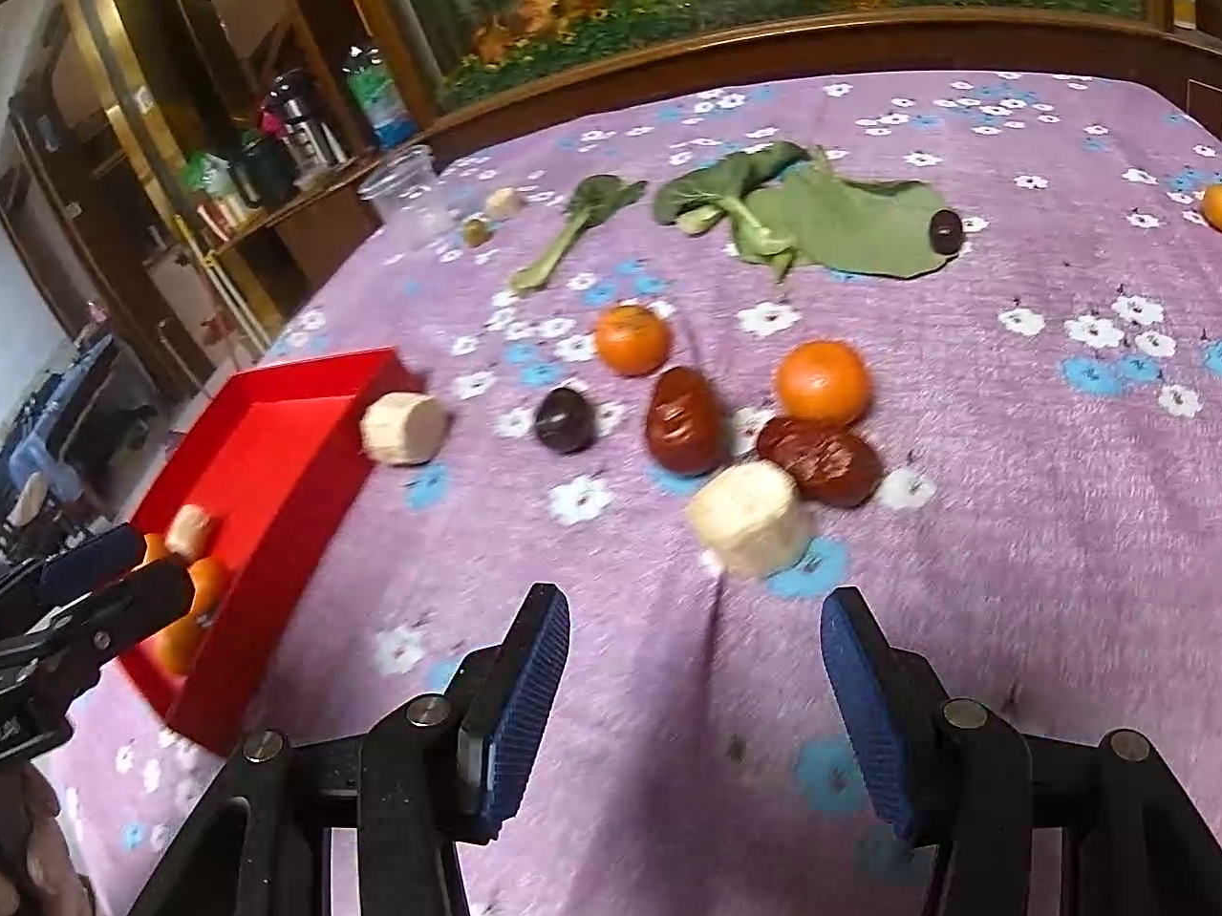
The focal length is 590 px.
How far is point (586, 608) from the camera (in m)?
0.19
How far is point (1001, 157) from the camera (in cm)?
33.6
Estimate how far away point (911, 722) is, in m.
0.07
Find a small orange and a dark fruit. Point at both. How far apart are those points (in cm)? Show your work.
Small orange: at (820, 383), depth ≈ 19.9 cm
Dark fruit: at (565, 417), depth ≈ 23.2 cm
Gap in the image plane ≈ 9.6 cm
Depth gap = 23.2 − 19.9 = 3.3 cm
Straight-line distance = √(gap in the image plane² + depth gap²) = √(9.6² + 3.3²) = 10.2 cm
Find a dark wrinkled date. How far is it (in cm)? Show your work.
Position in the image: (835, 469)
Edges: (758, 439), (879, 482)
Size in pixels = √((879 − 758)² + (482 − 439)²) = 128 px
Real size ≈ 4.2 cm
Distance from the camera = focal length × real size / size in pixels = 590 × 4.2 / 128 = 19.4 cm
